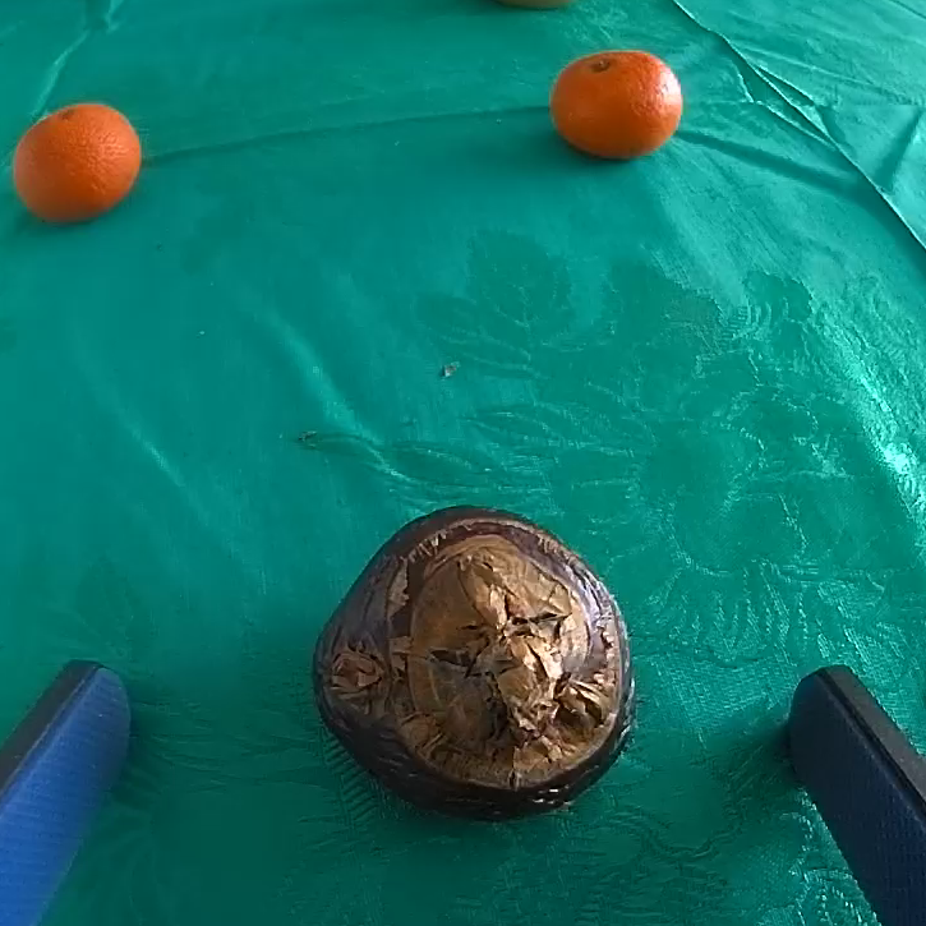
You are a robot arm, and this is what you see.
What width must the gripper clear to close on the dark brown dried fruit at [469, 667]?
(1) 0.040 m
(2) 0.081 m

(1) 0.040 m

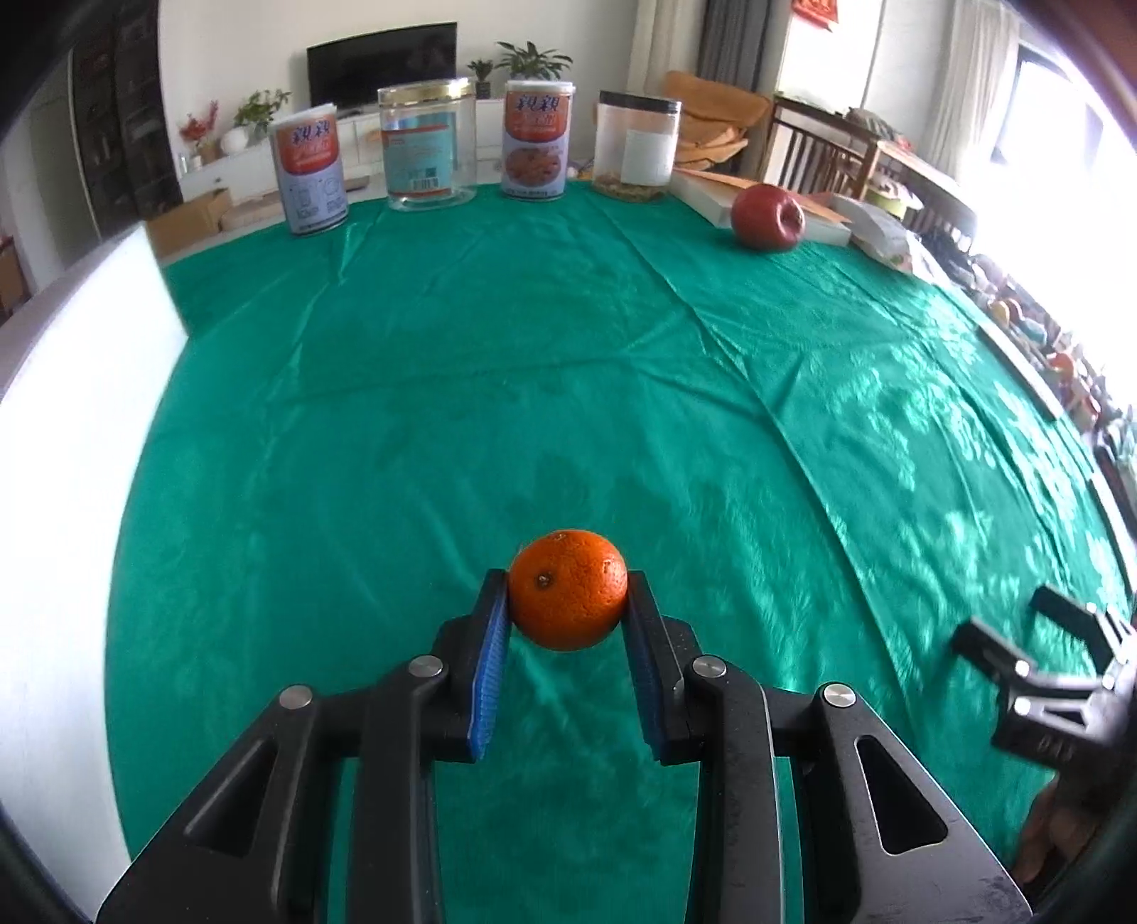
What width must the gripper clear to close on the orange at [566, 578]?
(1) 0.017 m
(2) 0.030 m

(2) 0.030 m

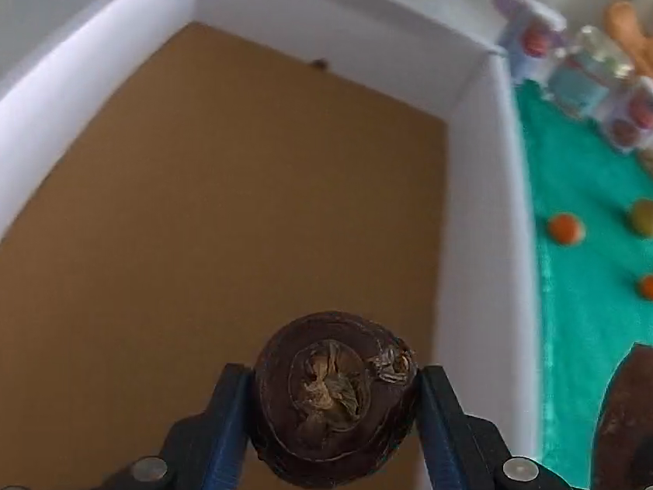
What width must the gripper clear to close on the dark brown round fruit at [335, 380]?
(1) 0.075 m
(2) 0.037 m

(2) 0.037 m

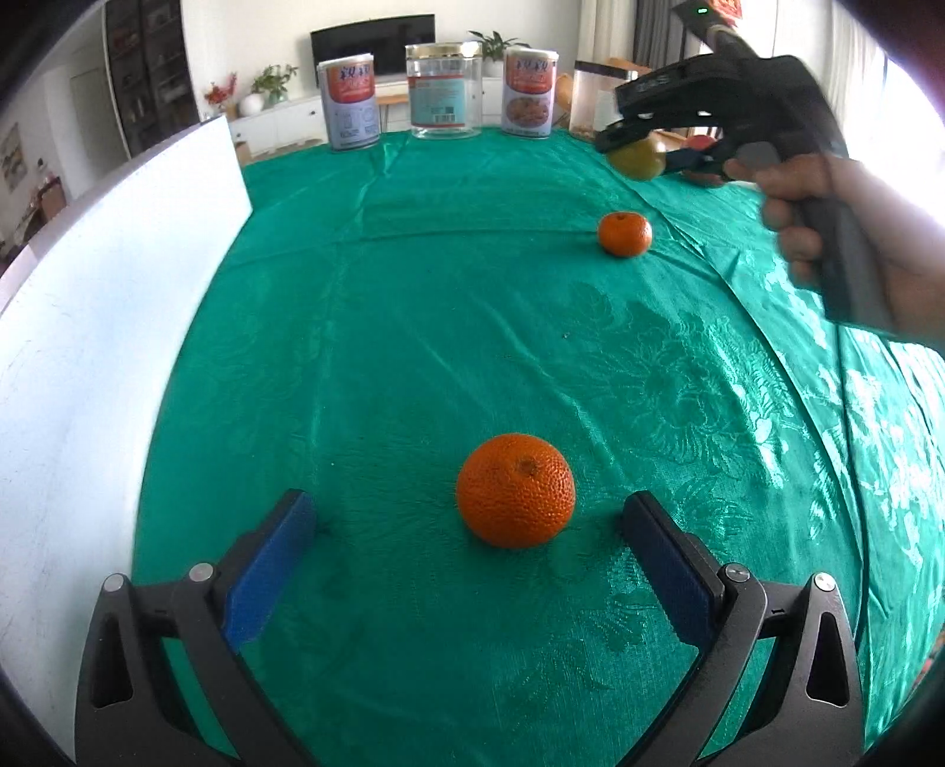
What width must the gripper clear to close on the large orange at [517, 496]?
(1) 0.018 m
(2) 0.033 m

(2) 0.033 m

